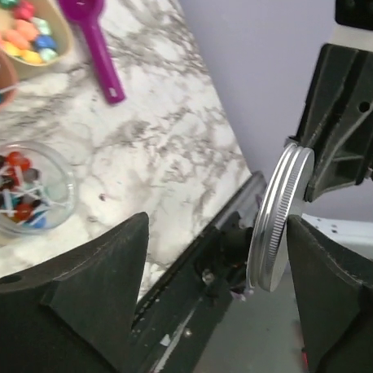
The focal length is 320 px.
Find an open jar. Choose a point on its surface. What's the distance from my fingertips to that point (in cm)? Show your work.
Where the fingertips would meet: pixel (216, 221), depth ≈ 14.9 cm
Open jar: pixel (18, 190), depth ≈ 28.1 cm
Ahead = object depth − fingertip depth = 28.1 − 14.9 = 13.2 cm
Right of the fingertips ≈ -18.3 cm
Down from the fingertips ≈ -1.1 cm
Distance = √(ahead² + right² + down²) = √(13.2² + (-18.3)² + (-1.1)²) = 22.6 cm
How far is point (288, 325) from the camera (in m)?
0.77
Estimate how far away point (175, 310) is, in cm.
46.3
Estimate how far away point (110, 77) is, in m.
0.44
